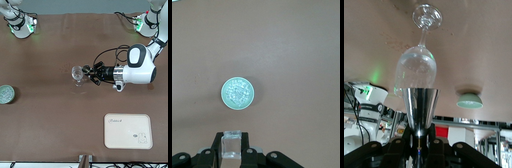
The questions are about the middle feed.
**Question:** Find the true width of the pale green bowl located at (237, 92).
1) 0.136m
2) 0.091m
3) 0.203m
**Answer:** 1)

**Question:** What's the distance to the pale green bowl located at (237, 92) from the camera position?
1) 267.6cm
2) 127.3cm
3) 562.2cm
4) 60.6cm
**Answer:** 4)

